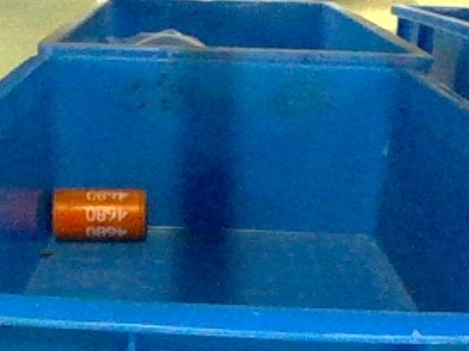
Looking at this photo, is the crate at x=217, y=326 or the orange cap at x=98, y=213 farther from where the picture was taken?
orange cap

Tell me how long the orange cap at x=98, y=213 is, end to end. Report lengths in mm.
80

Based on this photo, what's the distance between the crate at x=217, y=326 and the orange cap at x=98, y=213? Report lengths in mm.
408

